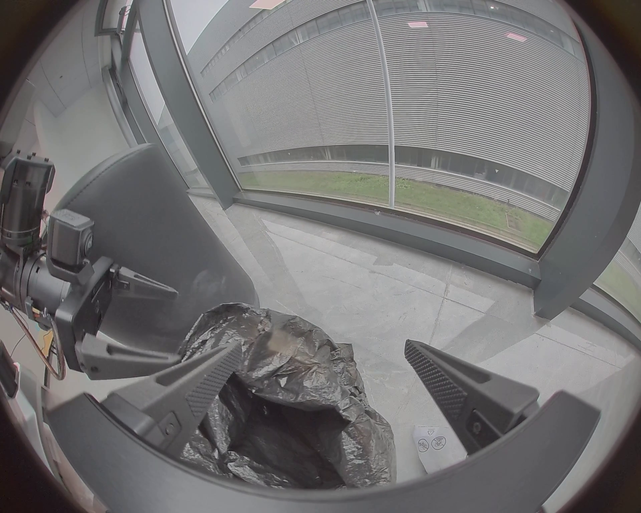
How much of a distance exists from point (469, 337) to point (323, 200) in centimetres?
63.6

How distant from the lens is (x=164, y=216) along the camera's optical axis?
20.1cm

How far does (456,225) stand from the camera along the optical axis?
41.5 centimetres

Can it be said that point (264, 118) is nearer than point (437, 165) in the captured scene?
No

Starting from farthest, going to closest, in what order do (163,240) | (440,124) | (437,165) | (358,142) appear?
(358,142)
(437,165)
(440,124)
(163,240)

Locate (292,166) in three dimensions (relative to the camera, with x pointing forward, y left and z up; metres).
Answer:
(0.654, 0.112, 0.372)

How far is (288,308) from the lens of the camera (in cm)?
44.1

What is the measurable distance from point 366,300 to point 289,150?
0.60m

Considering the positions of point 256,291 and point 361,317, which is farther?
point 256,291

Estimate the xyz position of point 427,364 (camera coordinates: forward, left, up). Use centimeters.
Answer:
(6.5, -5.0, -4.9)

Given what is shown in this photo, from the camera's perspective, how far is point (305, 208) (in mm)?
672

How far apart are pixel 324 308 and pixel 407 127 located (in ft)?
1.62

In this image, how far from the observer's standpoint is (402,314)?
0.36 meters

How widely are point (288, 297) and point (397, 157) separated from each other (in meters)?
0.48

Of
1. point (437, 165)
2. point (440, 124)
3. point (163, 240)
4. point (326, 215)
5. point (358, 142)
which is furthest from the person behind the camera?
point (326, 215)

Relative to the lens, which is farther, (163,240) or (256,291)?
(256,291)

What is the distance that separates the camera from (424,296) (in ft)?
1.22

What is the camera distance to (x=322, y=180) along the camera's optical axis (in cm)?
62.1

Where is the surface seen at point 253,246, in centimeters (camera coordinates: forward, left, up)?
(66.0, 26.4, 4.4)

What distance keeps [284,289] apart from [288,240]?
0.21 m

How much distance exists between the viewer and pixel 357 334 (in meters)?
0.36

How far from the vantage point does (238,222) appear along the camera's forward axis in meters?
0.83

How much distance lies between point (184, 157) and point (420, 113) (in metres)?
2.18
